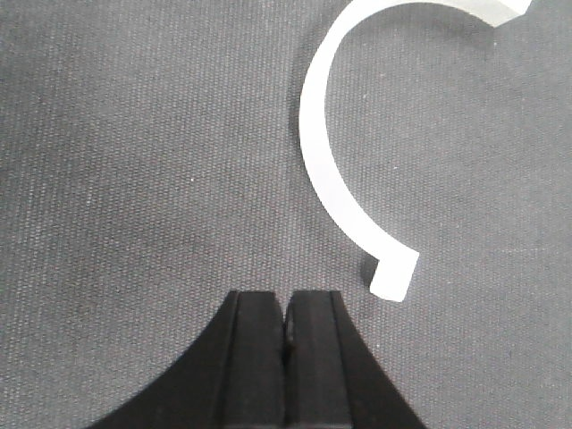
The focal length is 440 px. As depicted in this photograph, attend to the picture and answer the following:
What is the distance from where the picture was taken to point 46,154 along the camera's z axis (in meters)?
0.21

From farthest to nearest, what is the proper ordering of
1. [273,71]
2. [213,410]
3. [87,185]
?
[273,71] > [87,185] > [213,410]

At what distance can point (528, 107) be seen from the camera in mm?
265

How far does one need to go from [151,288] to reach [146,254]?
0.053 feet

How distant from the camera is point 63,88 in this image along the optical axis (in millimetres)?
211

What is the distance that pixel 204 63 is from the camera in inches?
8.89

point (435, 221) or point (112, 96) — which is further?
point (435, 221)

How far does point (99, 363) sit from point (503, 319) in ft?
0.70

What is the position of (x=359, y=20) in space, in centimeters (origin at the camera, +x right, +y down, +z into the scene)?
(4.5, -9.3, 23.6)

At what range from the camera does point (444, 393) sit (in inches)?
9.46

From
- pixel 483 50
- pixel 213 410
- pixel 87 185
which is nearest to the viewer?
pixel 213 410

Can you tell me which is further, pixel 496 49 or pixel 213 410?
pixel 496 49

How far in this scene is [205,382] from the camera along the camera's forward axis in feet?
0.24

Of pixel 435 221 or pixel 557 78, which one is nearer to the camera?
pixel 435 221

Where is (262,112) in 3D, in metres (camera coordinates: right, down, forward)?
(-0.007, -0.043, 0.230)

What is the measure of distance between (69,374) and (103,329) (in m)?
0.02

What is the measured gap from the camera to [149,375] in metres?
0.21

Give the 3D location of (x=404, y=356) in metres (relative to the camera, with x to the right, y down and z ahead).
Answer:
(0.069, 0.086, 0.237)

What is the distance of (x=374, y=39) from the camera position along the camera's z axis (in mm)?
247

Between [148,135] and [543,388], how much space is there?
25.9 cm

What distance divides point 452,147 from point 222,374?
216 millimetres

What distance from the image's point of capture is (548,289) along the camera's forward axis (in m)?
0.26

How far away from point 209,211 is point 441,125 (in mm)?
139
